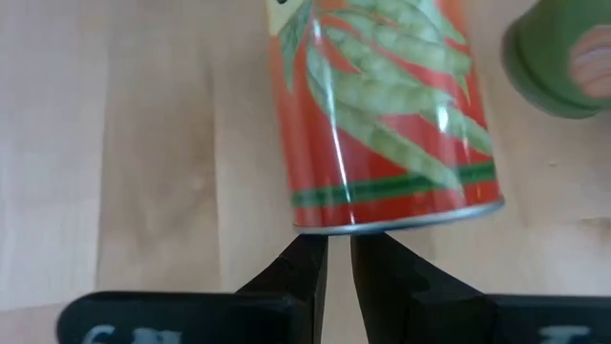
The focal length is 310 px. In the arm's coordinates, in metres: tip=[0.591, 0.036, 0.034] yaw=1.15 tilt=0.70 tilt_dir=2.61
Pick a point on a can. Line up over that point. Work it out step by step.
Can: pixel (387, 139)
Going straight down, the gripper lands at: (336, 228)
Gap right in the picture ≈ 0.004 m
Gap up in the picture ≈ 0.013 m
Picture right, in the arm's axes = (cos(yaw), sin(yaw)) = (cos(1.15), sin(1.15)) = (0.408, 0.913)
Picture up, in the arm's axes = (-sin(yaw), cos(yaw)) = (-0.913, 0.408)
Move = gap right × picture right + gap up × picture up = 0.004 × (0.408, 0.913) + 0.013 × (-0.913, 0.408) = (-0.010, 0.009) m
Goal = tip + move = (0.591, 0.036) + (-0.010, 0.009) = (0.581, 0.045) m
Length of the move = √((-0.010)² + 0.009²) = 0.013 m
Already lined up (within 0.02 m)? 0.013 < 0.02, so yes
